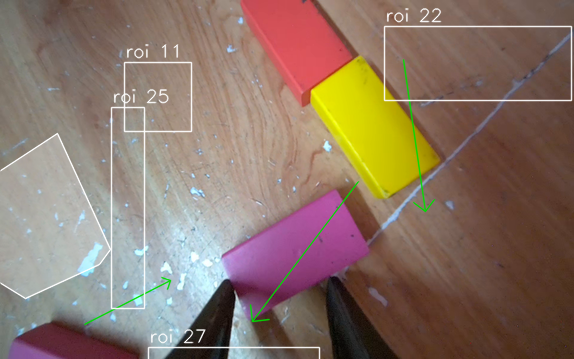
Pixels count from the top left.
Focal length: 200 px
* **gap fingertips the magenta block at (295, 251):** 0.021 m
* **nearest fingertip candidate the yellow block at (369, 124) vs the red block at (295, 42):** the yellow block
